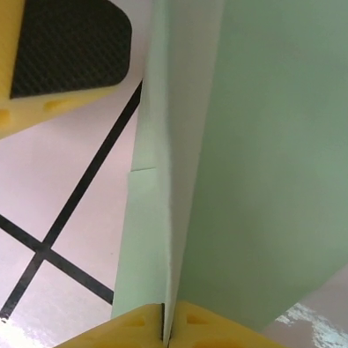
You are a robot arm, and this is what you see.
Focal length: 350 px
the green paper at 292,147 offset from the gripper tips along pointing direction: 3.8 centimetres
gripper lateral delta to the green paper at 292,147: 4.0 centimetres right
